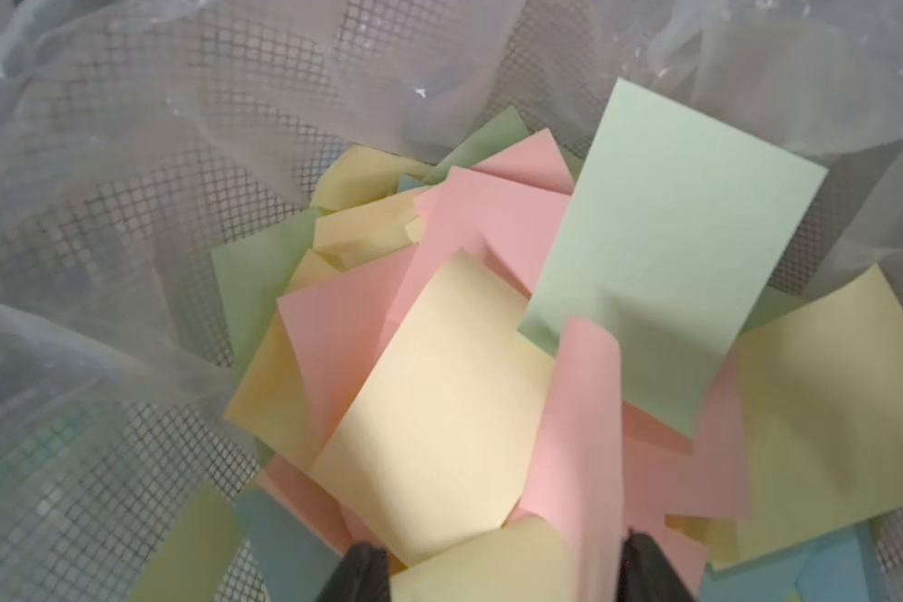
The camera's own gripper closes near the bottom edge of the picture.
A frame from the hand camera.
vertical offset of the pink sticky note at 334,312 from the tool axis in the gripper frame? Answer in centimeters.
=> down by 3.0 cm
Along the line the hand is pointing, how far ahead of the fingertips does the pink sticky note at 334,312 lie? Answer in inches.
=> 4.3 in
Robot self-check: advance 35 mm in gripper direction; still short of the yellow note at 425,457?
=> yes
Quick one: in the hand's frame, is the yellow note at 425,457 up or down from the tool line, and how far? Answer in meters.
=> down by 0.060 m
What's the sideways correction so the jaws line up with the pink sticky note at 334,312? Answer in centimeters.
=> left by 5.5 cm
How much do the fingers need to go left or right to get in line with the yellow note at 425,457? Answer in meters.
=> left by 0.023 m
